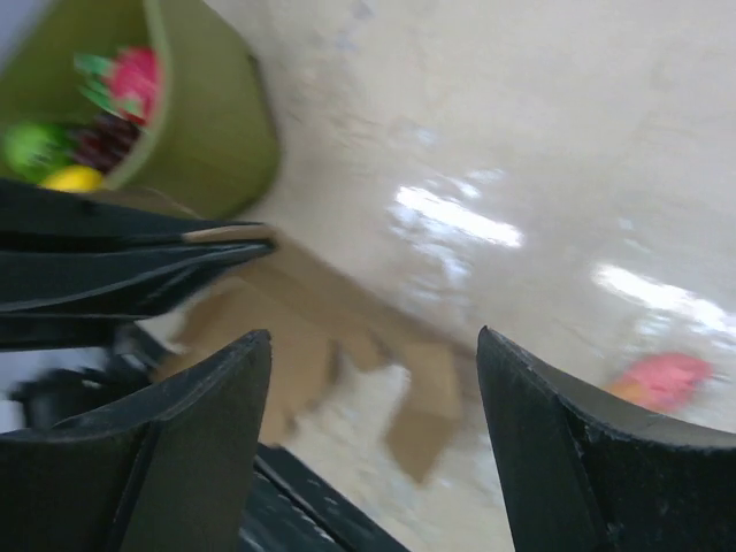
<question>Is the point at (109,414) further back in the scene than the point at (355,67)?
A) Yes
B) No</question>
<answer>B) No</answer>
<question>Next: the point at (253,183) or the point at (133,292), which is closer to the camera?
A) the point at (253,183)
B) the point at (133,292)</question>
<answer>B) the point at (133,292)</answer>
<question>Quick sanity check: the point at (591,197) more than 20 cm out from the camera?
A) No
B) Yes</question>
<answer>B) Yes</answer>
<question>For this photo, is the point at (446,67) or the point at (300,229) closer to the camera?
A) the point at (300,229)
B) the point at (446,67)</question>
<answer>B) the point at (446,67)</answer>
